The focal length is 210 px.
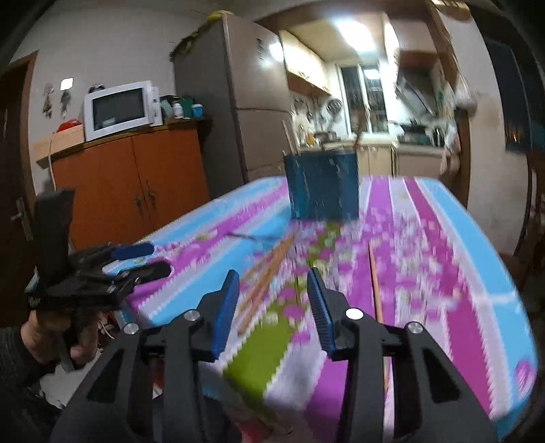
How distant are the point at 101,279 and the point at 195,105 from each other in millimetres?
1163

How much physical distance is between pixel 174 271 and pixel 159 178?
31.13 inches

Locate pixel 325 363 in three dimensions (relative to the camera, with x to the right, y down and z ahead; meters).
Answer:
(0.045, 0.119, 0.149)

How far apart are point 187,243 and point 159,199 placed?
666 mm

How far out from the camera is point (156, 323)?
213 mm

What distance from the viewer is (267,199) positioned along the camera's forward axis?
0.633 m

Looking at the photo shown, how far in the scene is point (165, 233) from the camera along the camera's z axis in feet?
1.669

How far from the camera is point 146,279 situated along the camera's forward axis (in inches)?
6.57

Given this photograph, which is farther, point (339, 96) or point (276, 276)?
point (339, 96)

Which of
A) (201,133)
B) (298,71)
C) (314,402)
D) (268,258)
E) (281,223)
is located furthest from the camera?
(298,71)

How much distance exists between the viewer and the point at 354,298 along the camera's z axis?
0.216m

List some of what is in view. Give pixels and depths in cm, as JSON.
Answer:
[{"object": "microwave", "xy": [119, 109], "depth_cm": 65.7}, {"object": "orange cabinet", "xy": [129, 184], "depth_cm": 78.8}, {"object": "blue perforated utensil holder", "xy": [322, 184], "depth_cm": 38.3}]

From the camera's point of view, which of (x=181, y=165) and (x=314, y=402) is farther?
(x=181, y=165)

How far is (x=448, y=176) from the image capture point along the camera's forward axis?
4.050ft

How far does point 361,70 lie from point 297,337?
4066mm

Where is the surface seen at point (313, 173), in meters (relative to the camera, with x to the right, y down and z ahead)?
(0.075, -0.098, 0.381)

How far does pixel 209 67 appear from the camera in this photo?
37.59 inches

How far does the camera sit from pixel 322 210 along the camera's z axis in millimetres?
408
